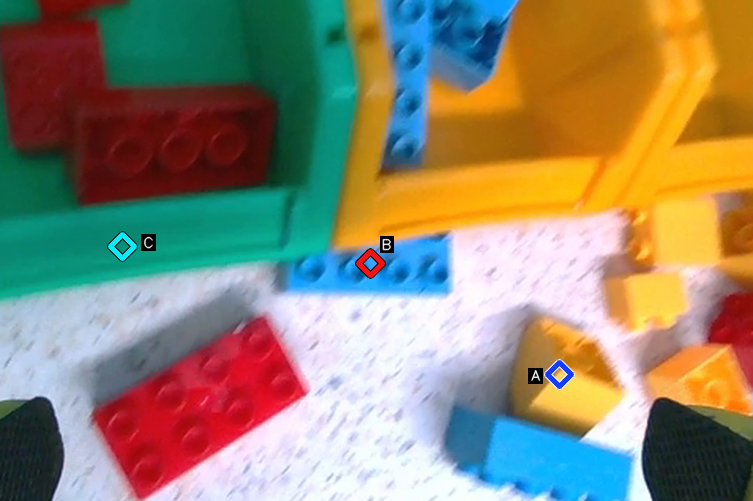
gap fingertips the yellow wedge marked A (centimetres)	16.1
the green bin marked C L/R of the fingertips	left
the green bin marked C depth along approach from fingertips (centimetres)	8.7
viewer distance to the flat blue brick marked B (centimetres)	22.1
